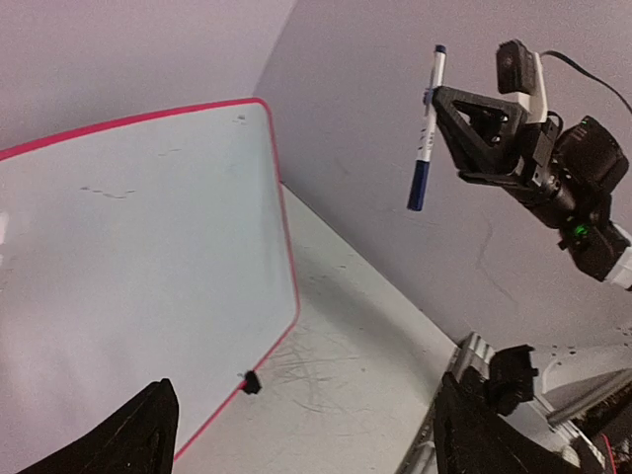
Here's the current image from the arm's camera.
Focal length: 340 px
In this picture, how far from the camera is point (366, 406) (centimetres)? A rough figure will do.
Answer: 43 centimetres, roughly.
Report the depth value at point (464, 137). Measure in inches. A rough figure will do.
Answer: I'd say 10 inches.
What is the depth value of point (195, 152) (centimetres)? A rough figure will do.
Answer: The depth is 28 centimetres.
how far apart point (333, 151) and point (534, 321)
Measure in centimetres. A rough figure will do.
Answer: Around 55 centimetres.
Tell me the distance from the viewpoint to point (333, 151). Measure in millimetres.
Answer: Depth: 705 millimetres.
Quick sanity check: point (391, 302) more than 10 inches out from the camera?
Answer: Yes.
